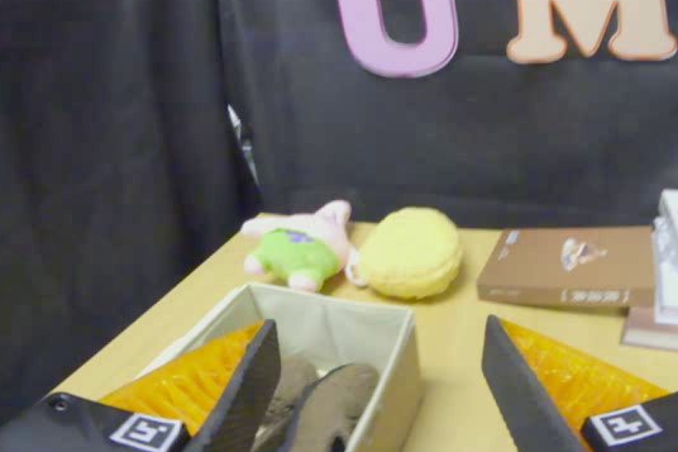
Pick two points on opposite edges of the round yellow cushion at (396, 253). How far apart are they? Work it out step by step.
Real size ≈ 15.0 cm
Opposite edges: (359, 253), (461, 253)
Size in the image = 461 - 359 = 102 px
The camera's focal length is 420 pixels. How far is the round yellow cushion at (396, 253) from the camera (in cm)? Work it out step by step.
Distance from the camera = focal length × real size / size in the image = 420 × 15.0 / 102 = 61.8 cm
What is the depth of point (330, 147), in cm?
104.5
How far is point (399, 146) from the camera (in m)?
0.972
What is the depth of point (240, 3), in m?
0.915
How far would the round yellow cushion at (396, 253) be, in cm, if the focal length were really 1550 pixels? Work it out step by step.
Distance from the camera = focal length × real size / size in the image = 1550 × 15.0 / 102 = 227.9 cm
